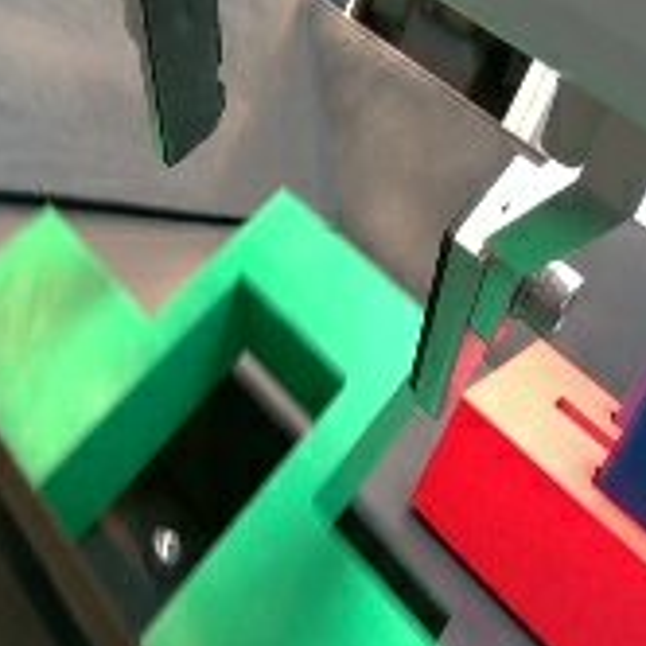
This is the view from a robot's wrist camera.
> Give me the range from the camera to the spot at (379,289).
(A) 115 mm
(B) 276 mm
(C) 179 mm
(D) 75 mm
(C)
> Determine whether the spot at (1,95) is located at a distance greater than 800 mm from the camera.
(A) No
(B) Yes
(A)
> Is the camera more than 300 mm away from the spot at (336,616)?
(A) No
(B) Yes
(A)
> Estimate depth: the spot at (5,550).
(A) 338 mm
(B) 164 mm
(B)
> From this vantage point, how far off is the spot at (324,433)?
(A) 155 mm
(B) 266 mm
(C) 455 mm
(A)
